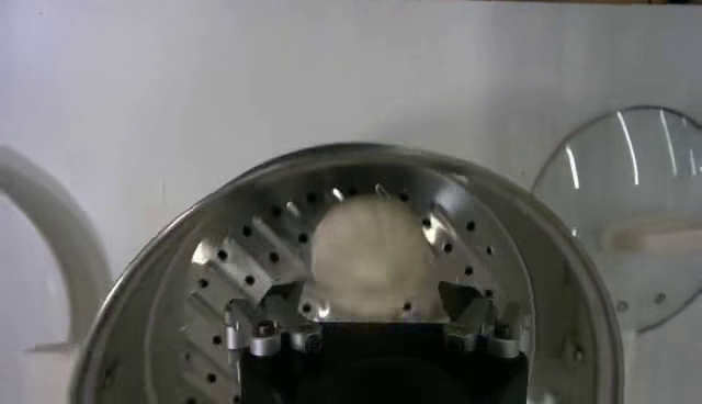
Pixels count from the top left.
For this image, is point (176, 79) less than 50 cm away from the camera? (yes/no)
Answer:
yes
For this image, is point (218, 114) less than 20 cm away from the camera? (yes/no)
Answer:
no
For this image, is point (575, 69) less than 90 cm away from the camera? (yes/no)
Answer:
yes
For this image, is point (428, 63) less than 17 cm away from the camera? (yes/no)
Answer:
no
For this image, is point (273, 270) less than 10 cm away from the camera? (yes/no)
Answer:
no
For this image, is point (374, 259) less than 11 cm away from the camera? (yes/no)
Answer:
no
